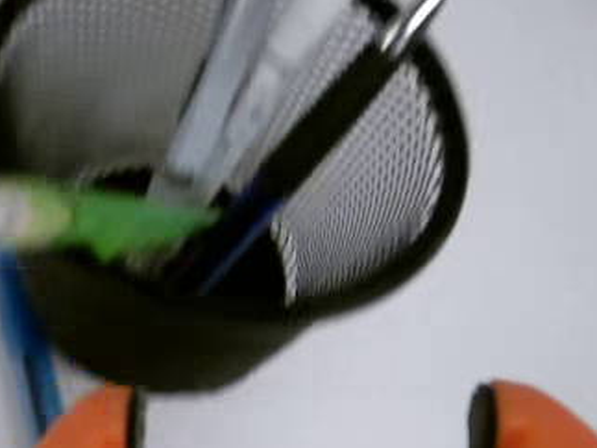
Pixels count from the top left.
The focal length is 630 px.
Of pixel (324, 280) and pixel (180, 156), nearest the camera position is pixel (180, 156).
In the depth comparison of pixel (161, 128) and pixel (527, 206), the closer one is pixel (161, 128).
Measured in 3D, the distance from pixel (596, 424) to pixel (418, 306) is 7.1 centimetres.
